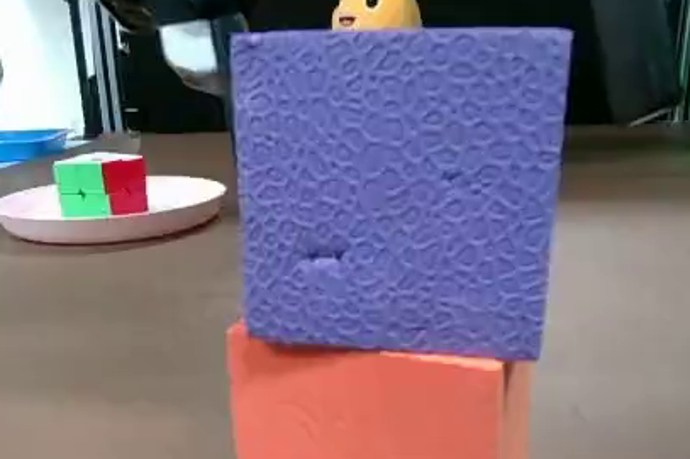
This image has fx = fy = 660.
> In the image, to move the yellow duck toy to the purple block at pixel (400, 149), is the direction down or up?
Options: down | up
down
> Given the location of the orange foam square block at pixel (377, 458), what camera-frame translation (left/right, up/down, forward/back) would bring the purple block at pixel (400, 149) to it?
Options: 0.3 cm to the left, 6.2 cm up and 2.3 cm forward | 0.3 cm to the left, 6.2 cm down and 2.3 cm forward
0.3 cm to the left, 6.2 cm down and 2.3 cm forward
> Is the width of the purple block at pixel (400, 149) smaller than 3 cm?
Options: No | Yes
No
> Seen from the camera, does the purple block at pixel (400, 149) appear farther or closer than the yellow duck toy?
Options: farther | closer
closer
